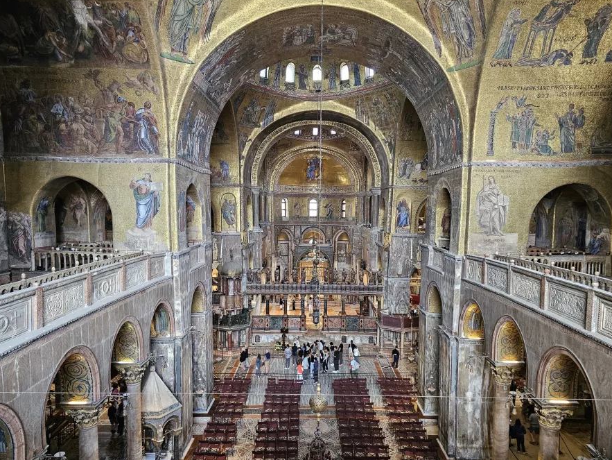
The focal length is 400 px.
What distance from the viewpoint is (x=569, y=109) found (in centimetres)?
1243

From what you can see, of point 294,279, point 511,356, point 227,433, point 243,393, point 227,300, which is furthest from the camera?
point 294,279

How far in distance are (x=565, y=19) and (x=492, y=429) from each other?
1224 centimetres

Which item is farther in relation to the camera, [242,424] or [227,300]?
[227,300]

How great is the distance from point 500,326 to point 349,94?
17.1m

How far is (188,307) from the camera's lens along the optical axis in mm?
14783

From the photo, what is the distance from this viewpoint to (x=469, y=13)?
11.6 m

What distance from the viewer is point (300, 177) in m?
42.3

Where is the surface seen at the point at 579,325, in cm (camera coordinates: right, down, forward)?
(524, 183, 775)

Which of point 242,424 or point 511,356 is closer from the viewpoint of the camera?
point 511,356

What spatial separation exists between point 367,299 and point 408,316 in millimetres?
6239

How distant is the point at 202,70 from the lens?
13.4 m

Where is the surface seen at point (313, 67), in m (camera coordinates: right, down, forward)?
(0.45, -9.67, 24.06)

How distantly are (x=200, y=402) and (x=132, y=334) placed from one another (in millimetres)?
6681

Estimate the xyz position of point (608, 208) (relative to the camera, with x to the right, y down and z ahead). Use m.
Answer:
(9.61, -0.68, 12.90)

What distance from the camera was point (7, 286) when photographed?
6555 mm

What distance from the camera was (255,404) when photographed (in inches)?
692

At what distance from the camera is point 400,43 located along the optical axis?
13.7 metres

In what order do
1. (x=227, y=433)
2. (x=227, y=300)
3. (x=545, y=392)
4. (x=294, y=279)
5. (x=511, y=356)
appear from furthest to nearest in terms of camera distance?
(x=294, y=279) > (x=227, y=300) > (x=227, y=433) > (x=511, y=356) > (x=545, y=392)

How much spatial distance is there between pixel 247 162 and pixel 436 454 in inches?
773

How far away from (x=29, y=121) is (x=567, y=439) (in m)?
21.0

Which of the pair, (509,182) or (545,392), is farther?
(509,182)

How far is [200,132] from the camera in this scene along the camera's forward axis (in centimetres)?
1556
